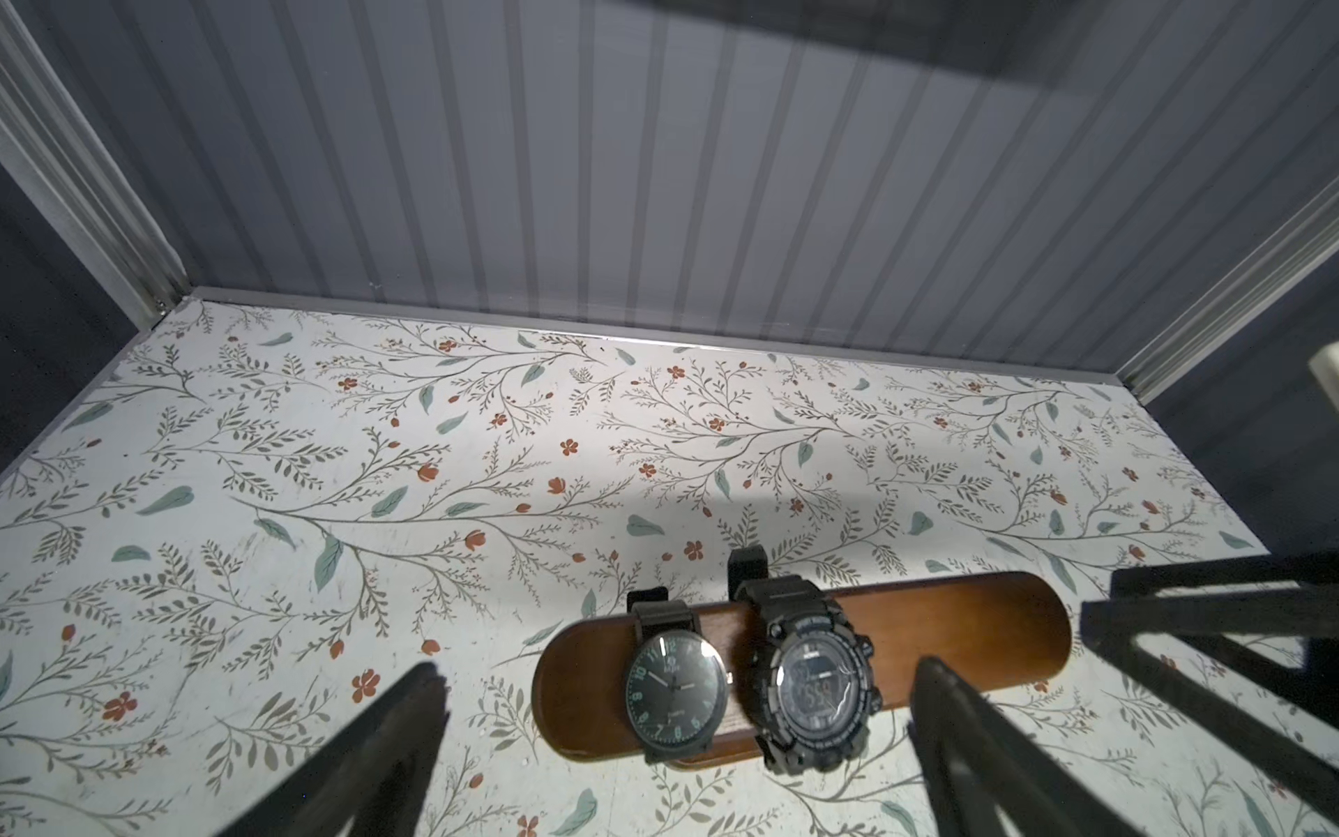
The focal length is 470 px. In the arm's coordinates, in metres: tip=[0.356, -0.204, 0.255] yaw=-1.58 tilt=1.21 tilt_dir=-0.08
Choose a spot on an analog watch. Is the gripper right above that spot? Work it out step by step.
Analog watch: pixel (676, 689)
Going straight down, the gripper lands at: (622, 762)
Gap right in the image ≈ 0.017 m
Gap up in the image ≈ 0.019 m
Image right, in the arm's axes = (cos(yaw), sin(yaw)) = (cos(-1.58), sin(-1.58)) = (-0.009, -1.000)
Image up, in the arm's axes = (-sin(yaw), cos(yaw)) = (1.000, -0.009)
Move = gap right × image right + gap up × image up = 0.017 × (-0.009, -1.000) + 0.019 × (1.000, -0.009) = (0.019, -0.017) m
Goal = tip + move = (0.356, -0.204) + (0.019, -0.017) = (0.375, -0.221) m
Length of the move = √(0.019² + (-0.017)²) = 0.025 m
Lined up (within 0.02 m)? 0.025 ≥ 0.02, so no
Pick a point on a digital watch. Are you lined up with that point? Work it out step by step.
Digital watch: pixel (819, 689)
Going straight down, the gripper lands at: (622, 762)
Gap right in the image ≈ 0.069 m
Gap up in the image ≈ 0.020 m
Image right, in the arm's axes = (cos(yaw), sin(yaw)) = (cos(-1.58), sin(-1.58)) = (-0.009, -1.000)
Image up, in the arm's axes = (-sin(yaw), cos(yaw)) = (1.000, -0.009)
Move = gap right × image right + gap up × image up = 0.069 × (-0.009, -1.000) + 0.020 × (1.000, -0.009) = (0.019, -0.069) m
Goal = tip + move = (0.356, -0.204) + (0.019, -0.069) = (0.375, -0.273) m
Length of the move = √(0.019² + (-0.069)²) = 0.072 m
Lined up (within 0.02 m)? 0.072 ≥ 0.02, so no
